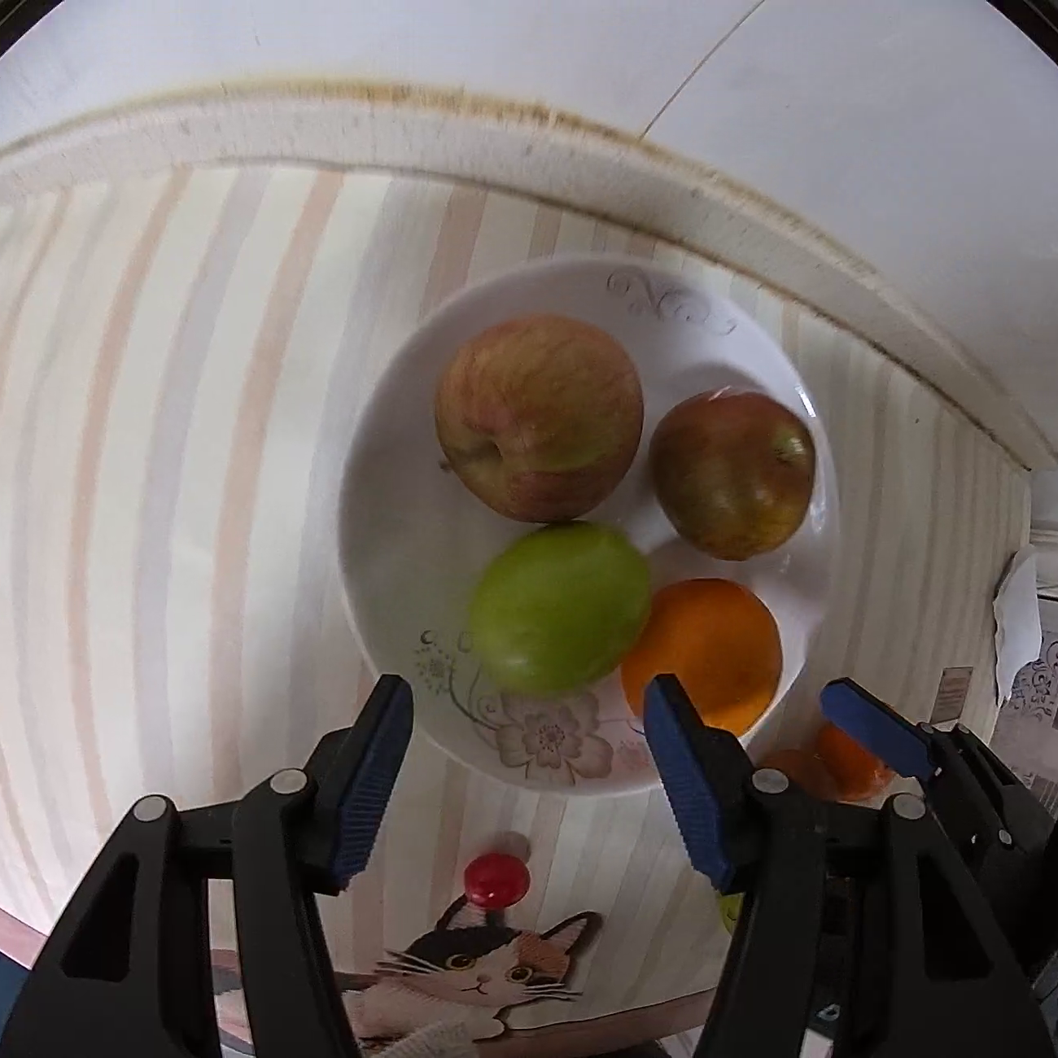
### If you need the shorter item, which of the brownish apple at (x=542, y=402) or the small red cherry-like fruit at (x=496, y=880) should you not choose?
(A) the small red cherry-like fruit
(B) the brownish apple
B

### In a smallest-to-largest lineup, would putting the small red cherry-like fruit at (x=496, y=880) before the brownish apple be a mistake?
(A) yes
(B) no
B

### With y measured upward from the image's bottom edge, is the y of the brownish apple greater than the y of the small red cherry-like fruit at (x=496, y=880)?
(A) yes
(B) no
A

